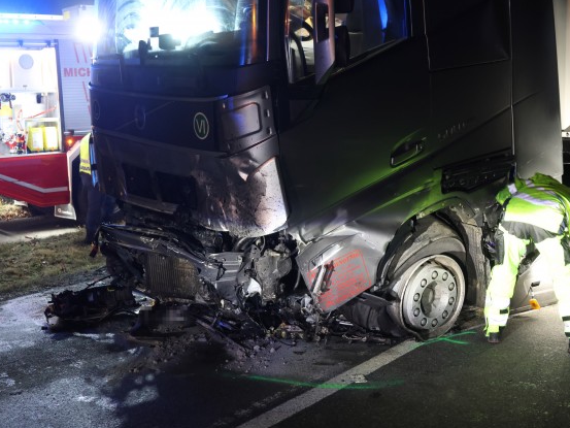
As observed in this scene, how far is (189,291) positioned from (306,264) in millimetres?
897

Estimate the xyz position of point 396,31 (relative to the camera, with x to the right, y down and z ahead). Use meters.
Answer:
(0.70, -1.15, 4.78)

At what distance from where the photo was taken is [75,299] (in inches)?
238

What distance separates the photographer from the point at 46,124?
1079 cm

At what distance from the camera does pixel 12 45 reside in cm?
1017

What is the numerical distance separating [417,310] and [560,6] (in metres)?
2.62

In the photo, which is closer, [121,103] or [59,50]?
[121,103]

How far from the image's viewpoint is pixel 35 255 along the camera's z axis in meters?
8.59

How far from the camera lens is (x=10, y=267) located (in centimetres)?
803

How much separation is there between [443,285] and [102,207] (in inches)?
102

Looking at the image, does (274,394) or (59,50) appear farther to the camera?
(59,50)

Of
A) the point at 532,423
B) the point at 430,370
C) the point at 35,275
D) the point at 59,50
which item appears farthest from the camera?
the point at 59,50

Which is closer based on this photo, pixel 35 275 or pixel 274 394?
pixel 274 394

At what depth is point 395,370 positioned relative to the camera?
4775mm

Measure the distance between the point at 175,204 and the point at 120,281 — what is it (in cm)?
126

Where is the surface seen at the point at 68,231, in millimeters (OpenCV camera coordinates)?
(-2916, 236, 10193)

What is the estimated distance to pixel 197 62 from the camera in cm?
445

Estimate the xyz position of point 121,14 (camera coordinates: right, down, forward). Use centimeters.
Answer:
(-114, -138, 525)

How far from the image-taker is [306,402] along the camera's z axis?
433 cm

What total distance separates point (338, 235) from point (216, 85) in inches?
46.3

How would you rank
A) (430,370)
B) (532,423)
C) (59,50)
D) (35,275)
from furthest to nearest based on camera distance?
1. (59,50)
2. (35,275)
3. (430,370)
4. (532,423)

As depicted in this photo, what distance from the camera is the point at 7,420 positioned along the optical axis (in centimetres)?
427

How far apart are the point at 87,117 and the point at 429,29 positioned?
697 cm
